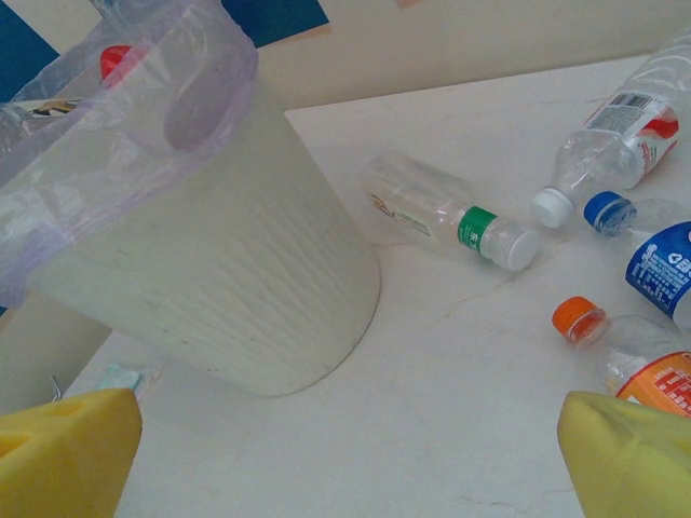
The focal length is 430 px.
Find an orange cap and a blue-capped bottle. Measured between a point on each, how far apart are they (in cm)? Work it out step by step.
Orange cap: pixel (577, 315), depth ≈ 28.7 cm
Blue-capped bottle: pixel (649, 231), depth ≈ 28.8 cm
Offset across the image ≈ 7.7 cm
Depth offset = 28.8 − 28.7 = 0.1 cm
Distance = √(offset across the image² + depth offset²) = √(7.7² + 0.1²) = 7.7 cm
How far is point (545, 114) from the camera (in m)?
0.478
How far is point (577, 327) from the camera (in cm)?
28.7
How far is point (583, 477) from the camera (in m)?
0.086
